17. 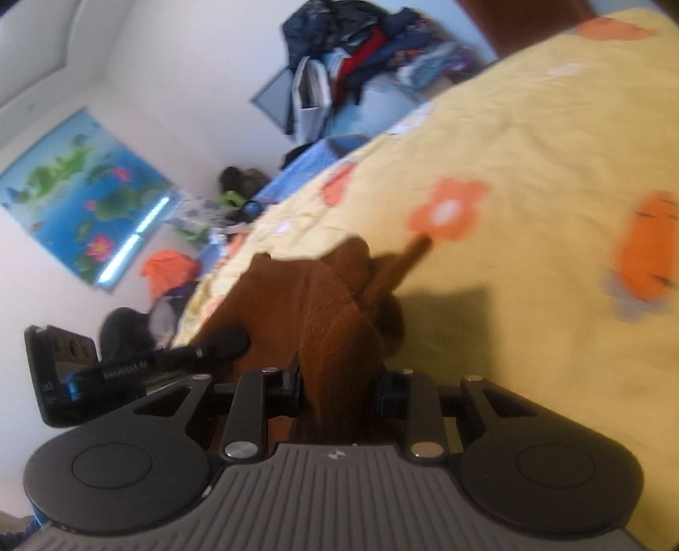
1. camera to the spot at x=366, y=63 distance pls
approx. 1.50 meters
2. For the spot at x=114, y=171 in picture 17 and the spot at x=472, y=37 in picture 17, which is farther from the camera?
the spot at x=114, y=171 in picture 17
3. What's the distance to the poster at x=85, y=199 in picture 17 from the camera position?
approx. 1.88 meters
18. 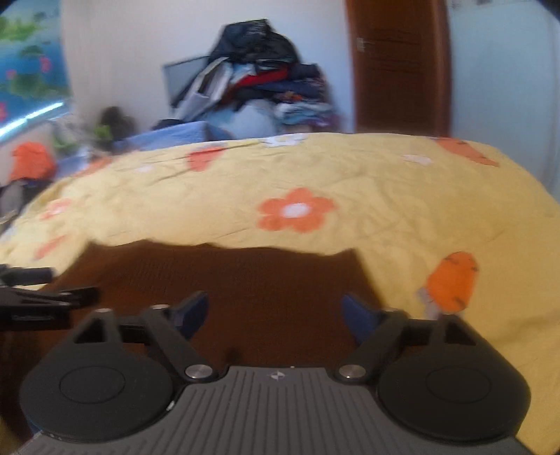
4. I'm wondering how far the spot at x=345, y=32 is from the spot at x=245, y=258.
approx. 2.34 meters
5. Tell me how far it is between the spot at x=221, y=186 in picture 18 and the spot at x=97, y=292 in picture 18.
approx. 0.25 meters
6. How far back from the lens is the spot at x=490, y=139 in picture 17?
approx. 0.29 meters
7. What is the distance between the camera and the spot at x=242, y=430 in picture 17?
approx. 0.06 meters
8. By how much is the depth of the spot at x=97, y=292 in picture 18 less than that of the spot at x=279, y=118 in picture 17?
2.12 meters
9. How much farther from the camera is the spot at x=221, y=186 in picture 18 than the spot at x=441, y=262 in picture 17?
0.15 meters
